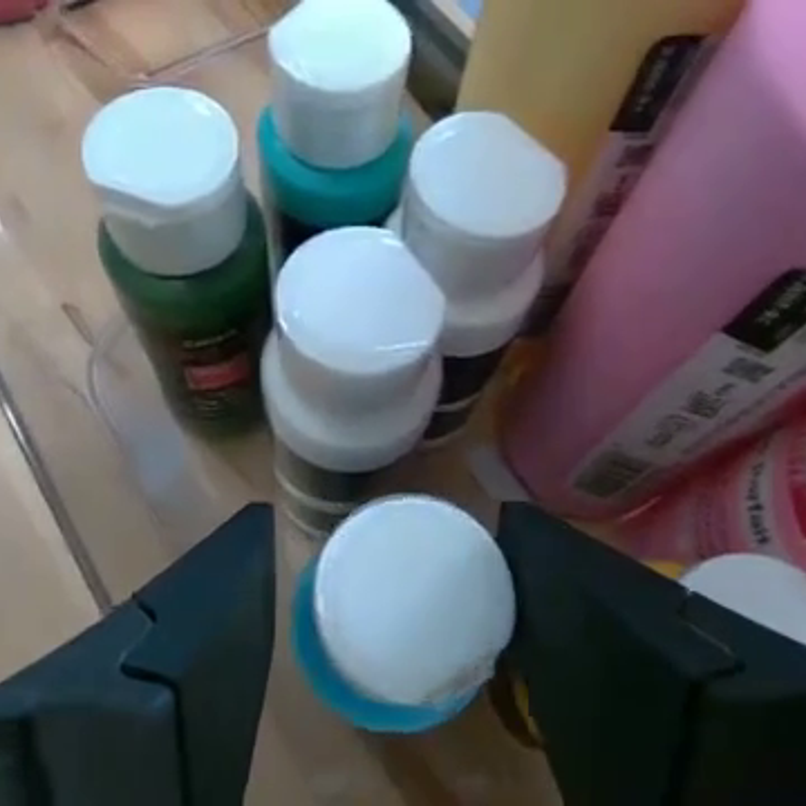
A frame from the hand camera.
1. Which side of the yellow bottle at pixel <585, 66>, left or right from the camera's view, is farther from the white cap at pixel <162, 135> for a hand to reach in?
Right.
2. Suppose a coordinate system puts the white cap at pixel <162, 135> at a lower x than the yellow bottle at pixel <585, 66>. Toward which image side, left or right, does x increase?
Right.
